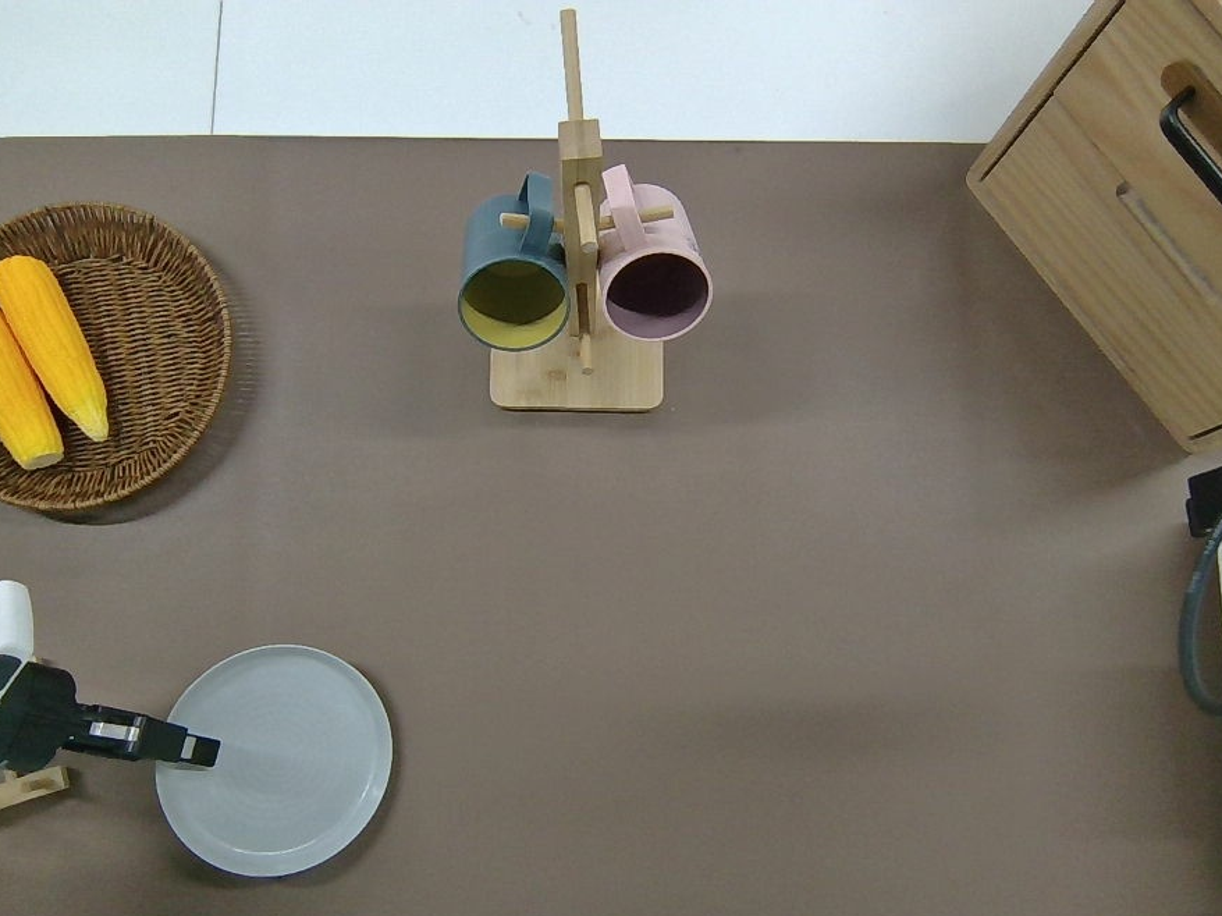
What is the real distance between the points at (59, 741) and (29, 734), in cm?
2.0
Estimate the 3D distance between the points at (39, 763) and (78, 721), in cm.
3.6
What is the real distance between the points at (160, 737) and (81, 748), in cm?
5.4
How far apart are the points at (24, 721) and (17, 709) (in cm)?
1.0
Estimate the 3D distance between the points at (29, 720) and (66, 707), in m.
0.024
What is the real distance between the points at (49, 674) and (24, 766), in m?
0.063
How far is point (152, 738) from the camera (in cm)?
69.5
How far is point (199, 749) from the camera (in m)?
0.762
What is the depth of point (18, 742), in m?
0.649
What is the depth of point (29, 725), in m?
0.652
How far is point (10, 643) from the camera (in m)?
0.608
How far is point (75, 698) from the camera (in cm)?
68.0
